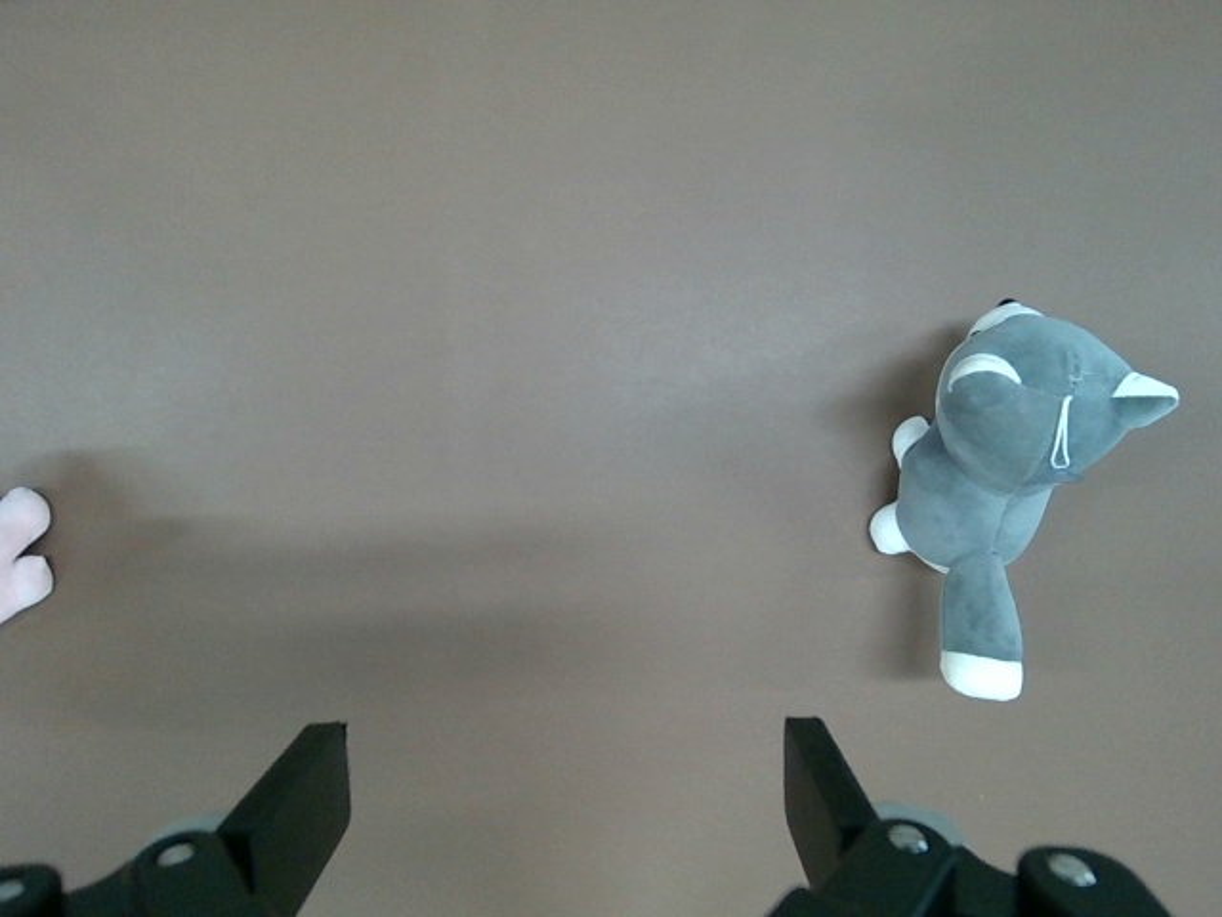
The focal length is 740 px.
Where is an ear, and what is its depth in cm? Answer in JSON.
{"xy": [1142, 400], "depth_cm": 45.0}
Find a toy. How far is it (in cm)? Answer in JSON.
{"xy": [27, 581], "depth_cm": 57.9}
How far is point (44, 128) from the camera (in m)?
0.58
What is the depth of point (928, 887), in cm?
9.4
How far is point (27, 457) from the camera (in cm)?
59.8
